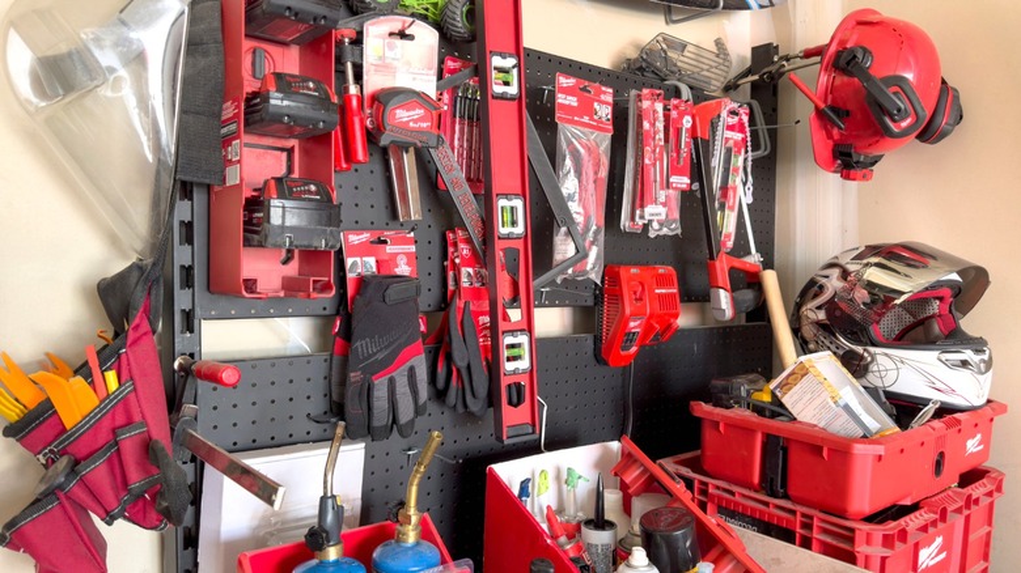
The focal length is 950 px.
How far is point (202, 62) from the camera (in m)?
1.09
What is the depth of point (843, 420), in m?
1.25
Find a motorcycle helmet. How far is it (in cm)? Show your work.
Location: (901, 321)
Edge pixels: (809, 279), (990, 368)
Size in the image = √((990 − 809)² + (368 − 279)²) = 202 px
True size ≈ 29.9 cm
Depth = focal length × true size ÷ size in the image = 950 × 29.9 ÷ 202 = 140.6 cm
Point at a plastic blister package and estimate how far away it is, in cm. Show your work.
Location: (583, 168)
Edge pixels: (583, 81), (583, 277)
Size in the image = 277 − 81 = 196 px
True size ≈ 30.6 cm
Depth = focal length × true size ÷ size in the image = 950 × 30.6 ÷ 196 = 148.3 cm
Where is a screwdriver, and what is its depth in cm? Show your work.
Location: (352, 107)
Edge pixels: (346, 28), (358, 162)
Size in the image = √((358 − 346)² + (162 − 28)²) = 135 px
True size ≈ 17.2 cm
Depth = focal length × true size ÷ size in the image = 950 × 17.2 ÷ 135 = 121.0 cm
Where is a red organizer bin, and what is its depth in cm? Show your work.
Location: (848, 459)
Edge pixels: (702, 454), (987, 459)
Size in the image = √((987 − 702)² + (459 − 454)²) = 285 px
True size ≈ 37.9 cm
Depth = focal length × true size ÷ size in the image = 950 × 37.9 ÷ 285 = 126.3 cm
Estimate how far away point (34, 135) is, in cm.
108.0
